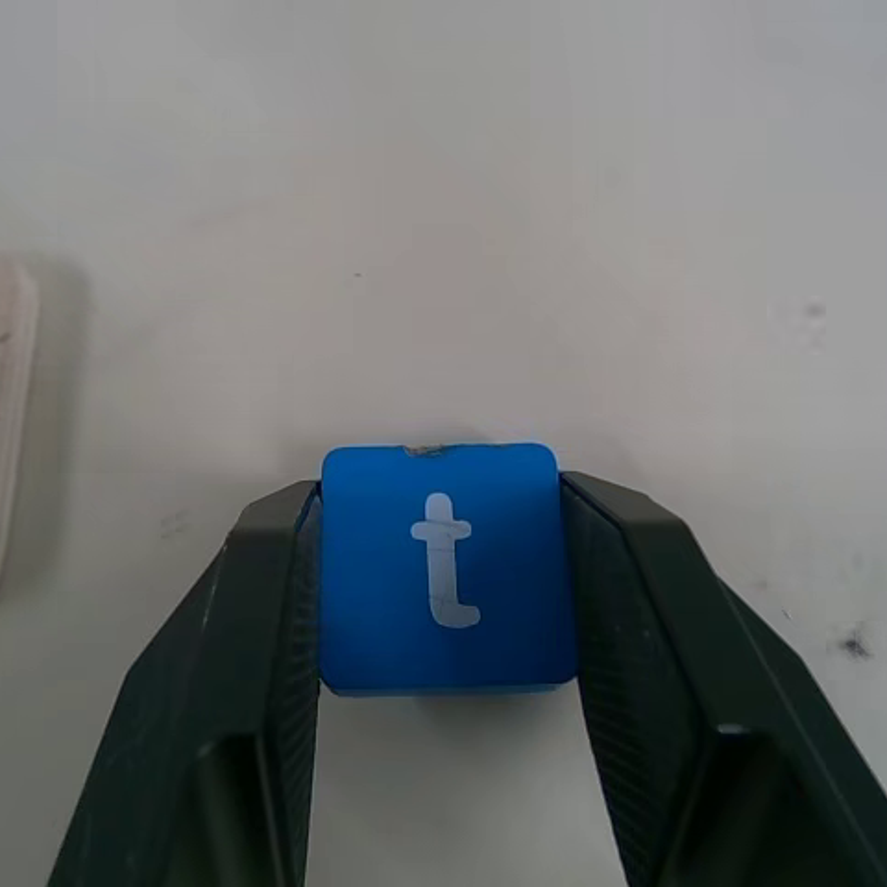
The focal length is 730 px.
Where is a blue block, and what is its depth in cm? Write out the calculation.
Position in the image: (446, 599)
Opposite edges: (443, 447), (448, 691)
Span in pixels = √((448 − 443)² + (691 − 447)²) = 244 px
Real span ≈ 3.2 cm
Distance = focal length × real span / span in pixels = 730 × 3.2 / 244 = 9.6 cm
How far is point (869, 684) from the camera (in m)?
0.10
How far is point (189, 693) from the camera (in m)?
0.06
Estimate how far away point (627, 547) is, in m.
0.07
